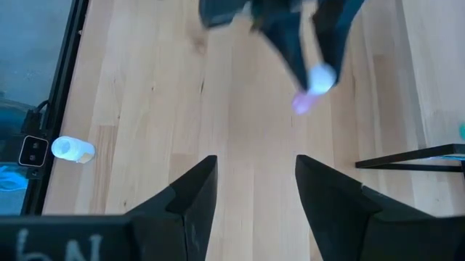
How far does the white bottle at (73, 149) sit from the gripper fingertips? Roughly 33.1 centimetres.
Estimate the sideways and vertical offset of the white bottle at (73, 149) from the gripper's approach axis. Left: 24.1 centimetres, down: 9.2 centimetres.
